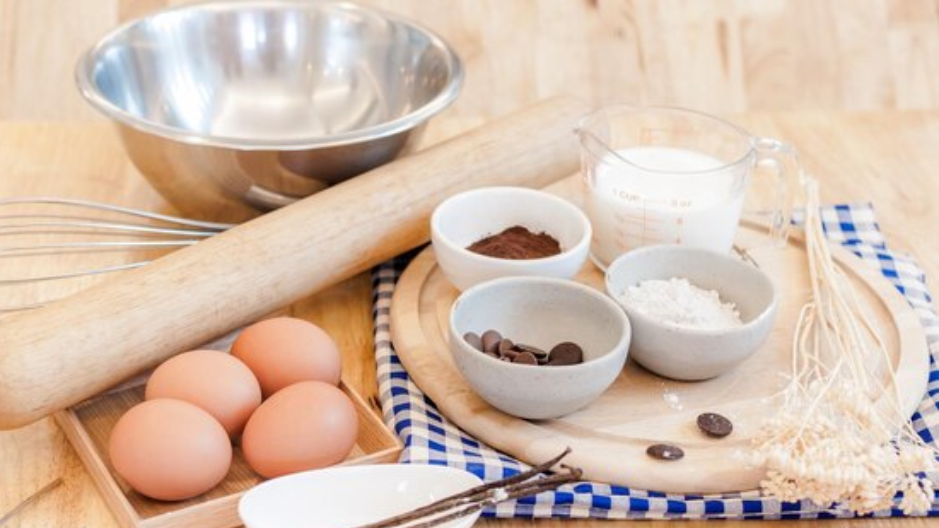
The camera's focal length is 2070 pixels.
(1) Compute the depth of the glass measuring cup in camera coordinates. No need to be exact.
Solution: 1109 millimeters
(2) Compute the depth of the wooden rolling pin in camera coordinates. No need to be exact.
Solution: 1067 millimeters
(3) Compute the depth of point (215, 46) in camera coordinates. No need to be exact.
Solution: 1290 millimeters
(4) Compute the depth of the vanilla bean pod located at (437, 503) in camera coordinates. No need to be exact.
Solution: 950 millimeters
(5) Compute the depth of point (236, 103) in camera coordinates. No need to be exact.
Solution: 1293 millimeters
